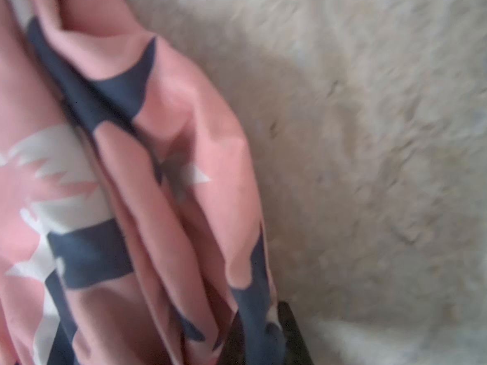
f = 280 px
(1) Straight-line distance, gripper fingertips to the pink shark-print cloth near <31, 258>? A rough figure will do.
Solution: 10 cm
